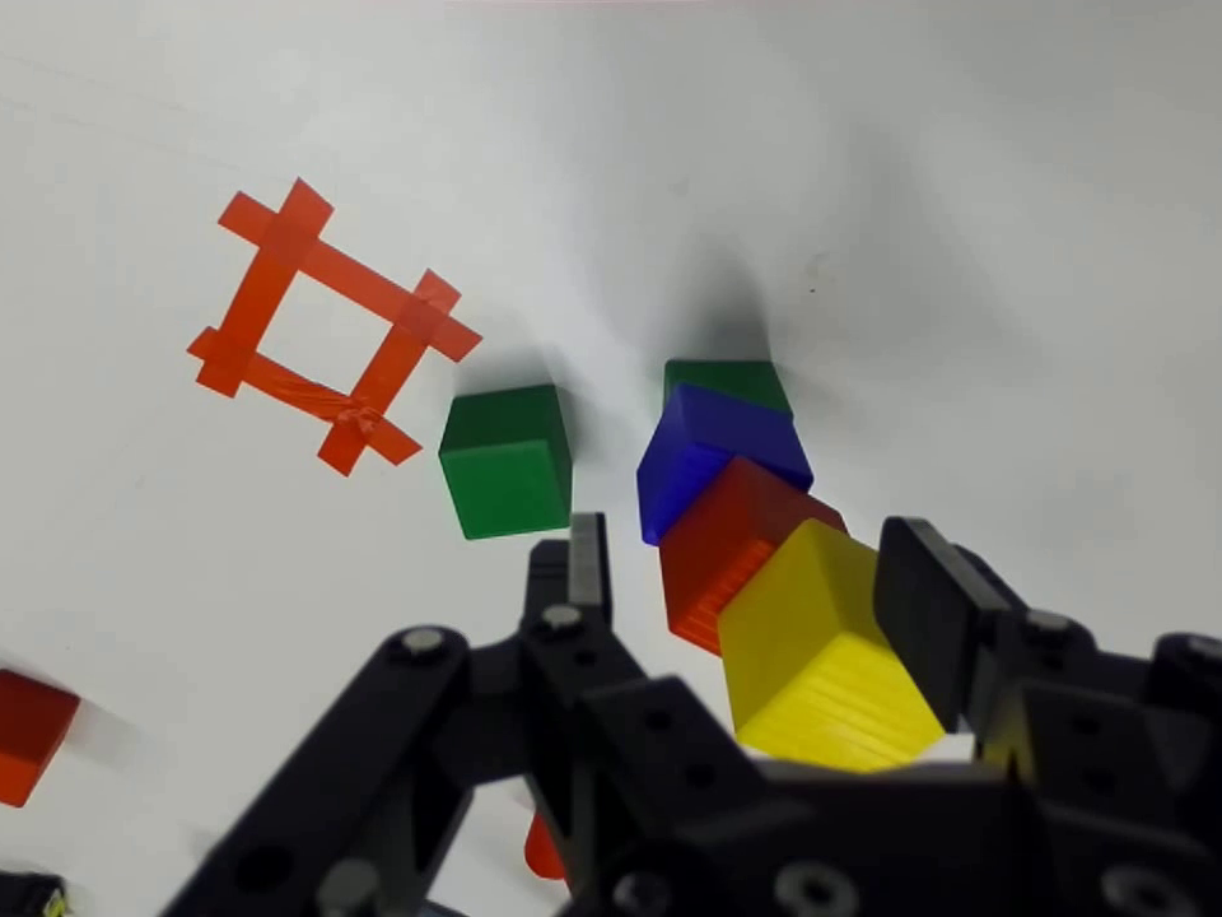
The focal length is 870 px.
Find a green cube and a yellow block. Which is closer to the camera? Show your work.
Green cube: at (502, 454), depth ~ 37.0 cm
Yellow block: at (830, 708), depth ~ 23.3 cm
Depths: 23.3 < 37.0
Closer to the camera: yellow block
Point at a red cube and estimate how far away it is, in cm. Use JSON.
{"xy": [4, 743], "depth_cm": 49.4}
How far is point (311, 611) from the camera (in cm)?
49.1
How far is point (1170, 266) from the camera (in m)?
0.372
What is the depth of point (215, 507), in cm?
45.2
